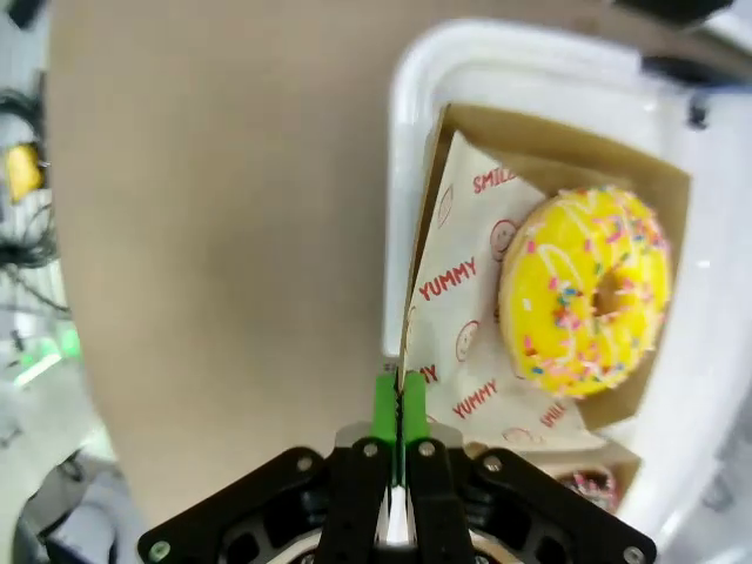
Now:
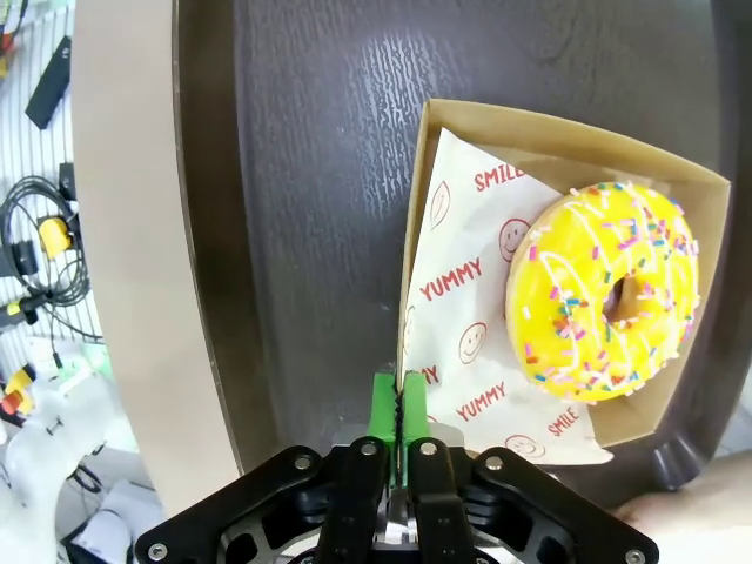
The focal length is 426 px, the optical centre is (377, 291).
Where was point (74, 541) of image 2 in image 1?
[53, 534]
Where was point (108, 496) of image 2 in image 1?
[91, 487]
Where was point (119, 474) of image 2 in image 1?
[101, 465]
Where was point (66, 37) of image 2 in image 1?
out of view
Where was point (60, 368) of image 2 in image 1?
[21, 351]
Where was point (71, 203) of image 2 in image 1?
[43, 125]
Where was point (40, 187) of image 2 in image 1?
[15, 104]
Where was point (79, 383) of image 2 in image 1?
[44, 372]
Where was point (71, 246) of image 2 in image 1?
[44, 183]
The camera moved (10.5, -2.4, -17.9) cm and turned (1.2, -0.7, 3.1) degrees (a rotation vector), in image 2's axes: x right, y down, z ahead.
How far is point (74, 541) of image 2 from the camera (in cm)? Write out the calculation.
In image 1: (53, 534)
Lens distortion: too large to triangulate
Depth by eye ≈ 136.7 cm
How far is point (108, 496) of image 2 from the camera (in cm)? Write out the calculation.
In image 1: (91, 487)
Lens distortion: too large to triangulate
Depth by eye ≈ 173.8 cm
